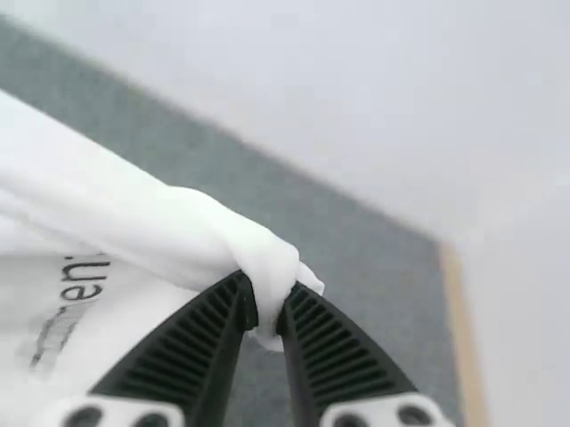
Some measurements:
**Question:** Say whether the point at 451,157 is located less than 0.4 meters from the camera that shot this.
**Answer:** no

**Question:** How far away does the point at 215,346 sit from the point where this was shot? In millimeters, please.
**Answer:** 98

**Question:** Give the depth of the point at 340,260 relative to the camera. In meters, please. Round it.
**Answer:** 0.52

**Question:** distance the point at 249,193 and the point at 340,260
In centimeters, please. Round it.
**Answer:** 15

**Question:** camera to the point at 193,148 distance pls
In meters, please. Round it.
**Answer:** 0.50

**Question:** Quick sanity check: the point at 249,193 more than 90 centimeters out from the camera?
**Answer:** no

